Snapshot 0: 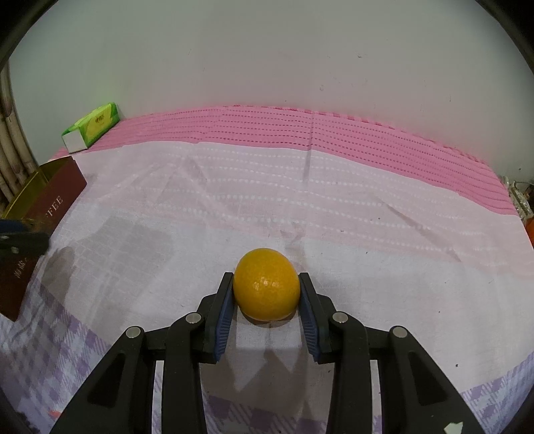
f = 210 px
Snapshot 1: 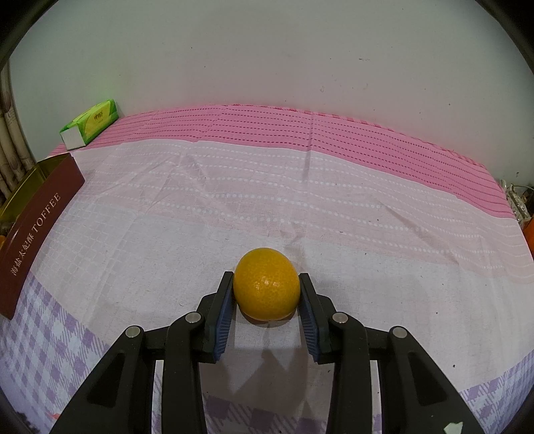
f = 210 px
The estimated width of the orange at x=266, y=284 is three centimetres.
